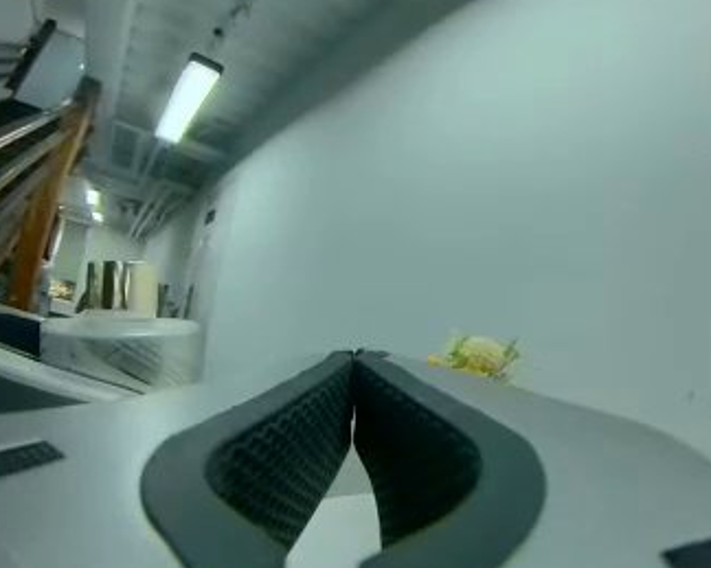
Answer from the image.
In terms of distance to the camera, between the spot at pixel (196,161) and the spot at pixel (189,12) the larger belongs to the spot at pixel (196,161).
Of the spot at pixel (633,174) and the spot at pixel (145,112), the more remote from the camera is the spot at pixel (145,112).
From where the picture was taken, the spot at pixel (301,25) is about 1.4 meters away.
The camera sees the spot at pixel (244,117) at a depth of 2.5 meters.
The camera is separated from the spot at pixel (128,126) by 2.5 meters.
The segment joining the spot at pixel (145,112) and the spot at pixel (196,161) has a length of 0.8 meters.
